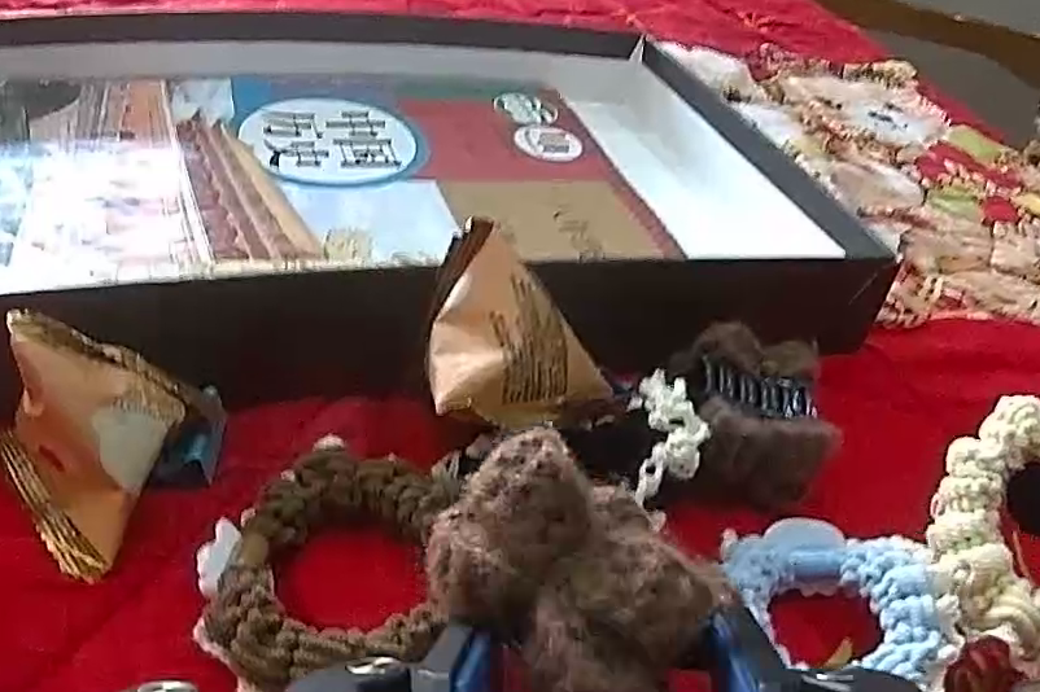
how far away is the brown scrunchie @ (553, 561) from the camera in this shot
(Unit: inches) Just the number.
5.3

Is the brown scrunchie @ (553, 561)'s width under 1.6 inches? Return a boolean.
True

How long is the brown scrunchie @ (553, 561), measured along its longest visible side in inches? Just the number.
1.5

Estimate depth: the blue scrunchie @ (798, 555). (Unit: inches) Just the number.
9.2

